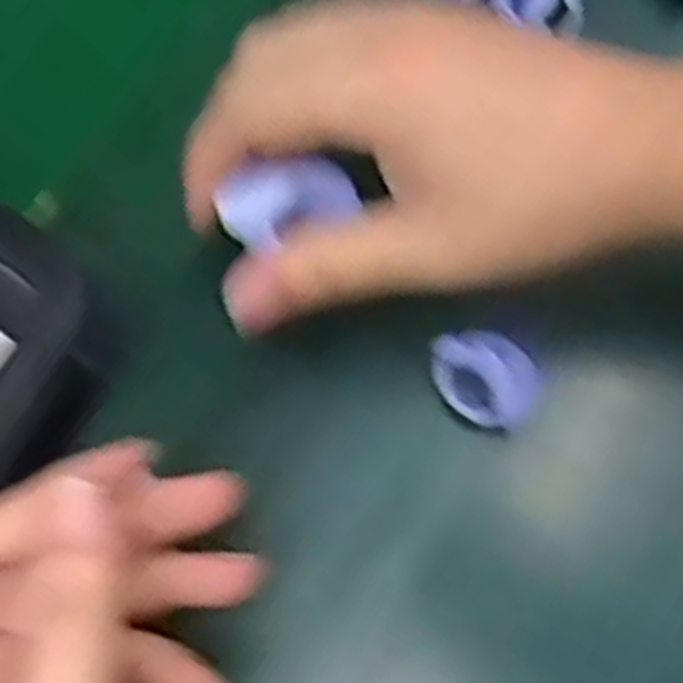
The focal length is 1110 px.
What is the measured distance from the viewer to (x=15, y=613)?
1.078 ft

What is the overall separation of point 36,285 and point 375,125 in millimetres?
121

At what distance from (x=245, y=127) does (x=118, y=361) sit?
15.1 cm

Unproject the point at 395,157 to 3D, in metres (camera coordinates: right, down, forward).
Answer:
(0.016, -0.054, 0.318)

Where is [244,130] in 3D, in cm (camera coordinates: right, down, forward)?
(-2.8, -6.3, 33.0)

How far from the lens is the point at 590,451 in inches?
20.34

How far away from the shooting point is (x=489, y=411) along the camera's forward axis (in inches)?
15.18

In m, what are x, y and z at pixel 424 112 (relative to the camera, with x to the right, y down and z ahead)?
(0.024, -0.066, 0.316)

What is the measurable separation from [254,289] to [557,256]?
0.090 meters

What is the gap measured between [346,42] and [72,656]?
186 millimetres

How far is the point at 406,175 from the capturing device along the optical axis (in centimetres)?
31.9

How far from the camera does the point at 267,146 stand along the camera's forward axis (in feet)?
1.081

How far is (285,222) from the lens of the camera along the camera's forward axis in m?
0.339

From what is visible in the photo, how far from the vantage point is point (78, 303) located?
35.8 cm

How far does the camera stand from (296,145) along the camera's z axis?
0.326 metres

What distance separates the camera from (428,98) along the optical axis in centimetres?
31.7
